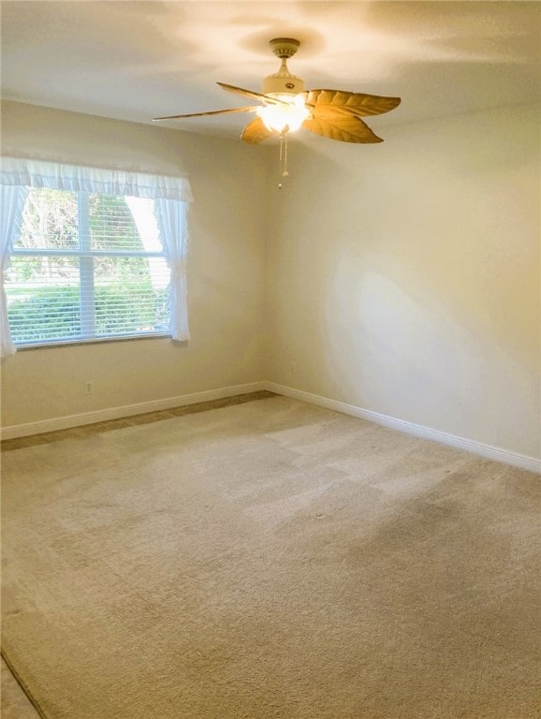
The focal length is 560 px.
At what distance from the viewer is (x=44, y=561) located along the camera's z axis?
110 inches

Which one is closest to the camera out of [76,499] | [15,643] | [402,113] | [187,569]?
[15,643]

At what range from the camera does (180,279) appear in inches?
202

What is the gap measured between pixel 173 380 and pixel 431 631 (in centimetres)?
356

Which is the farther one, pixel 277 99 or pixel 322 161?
pixel 322 161

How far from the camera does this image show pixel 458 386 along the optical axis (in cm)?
441

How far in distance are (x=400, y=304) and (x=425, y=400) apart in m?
0.83

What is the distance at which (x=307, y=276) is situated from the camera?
18.0ft

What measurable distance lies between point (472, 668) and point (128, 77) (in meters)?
3.56

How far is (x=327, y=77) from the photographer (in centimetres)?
332

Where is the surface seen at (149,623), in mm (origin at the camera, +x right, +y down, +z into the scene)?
(-513, 1116, 2365)

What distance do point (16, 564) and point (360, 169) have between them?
3.95 metres

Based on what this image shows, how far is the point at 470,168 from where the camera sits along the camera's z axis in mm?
4133

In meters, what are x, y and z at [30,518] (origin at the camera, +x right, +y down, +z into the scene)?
(-1.38, 0.91, 3.22)

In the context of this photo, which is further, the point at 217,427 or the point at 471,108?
the point at 217,427

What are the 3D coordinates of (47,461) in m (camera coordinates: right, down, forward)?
(-1.61, 0.73, 4.03)

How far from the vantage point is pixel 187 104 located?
3.98m

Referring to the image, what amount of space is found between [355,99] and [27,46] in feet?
5.76

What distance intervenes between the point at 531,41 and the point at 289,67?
49.2 inches

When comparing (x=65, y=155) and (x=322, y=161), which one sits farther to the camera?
(x=322, y=161)

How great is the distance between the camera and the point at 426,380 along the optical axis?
4.63 m

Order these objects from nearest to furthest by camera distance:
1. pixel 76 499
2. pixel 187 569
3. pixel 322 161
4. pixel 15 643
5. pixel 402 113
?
pixel 15 643
pixel 187 569
pixel 76 499
pixel 402 113
pixel 322 161

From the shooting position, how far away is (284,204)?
5598mm
